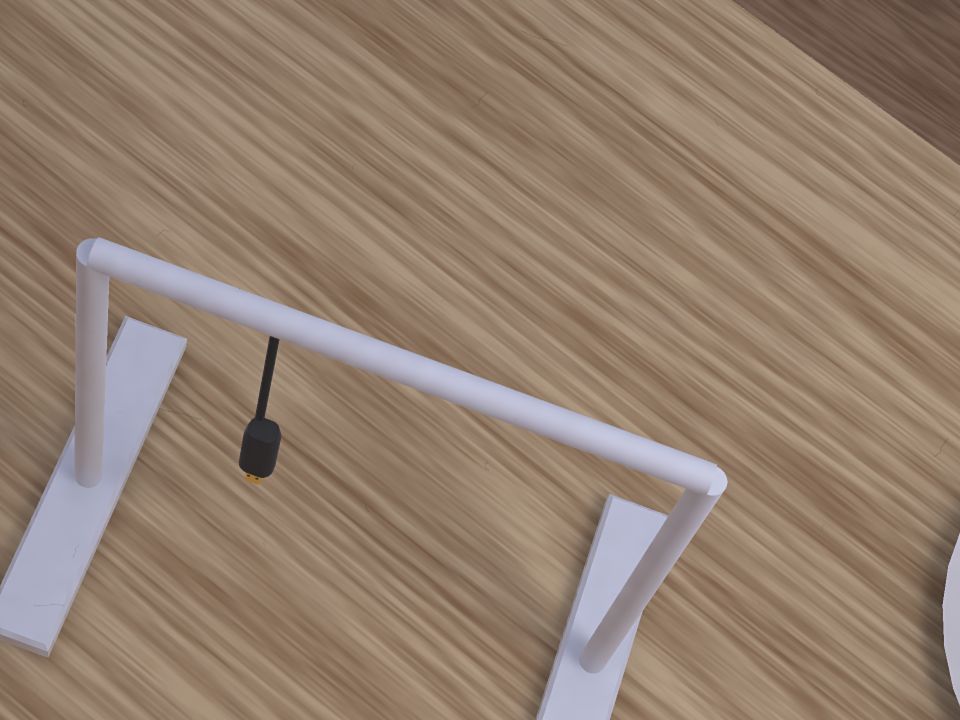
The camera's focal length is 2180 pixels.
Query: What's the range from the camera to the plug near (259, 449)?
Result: around 84.9 cm
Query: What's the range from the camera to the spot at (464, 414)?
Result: around 101.0 cm
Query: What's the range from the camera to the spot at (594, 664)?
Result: around 94.1 cm
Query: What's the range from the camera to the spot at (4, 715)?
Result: around 91.1 cm
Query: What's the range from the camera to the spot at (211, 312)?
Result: around 77.5 cm
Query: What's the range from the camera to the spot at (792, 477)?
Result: around 102.4 cm
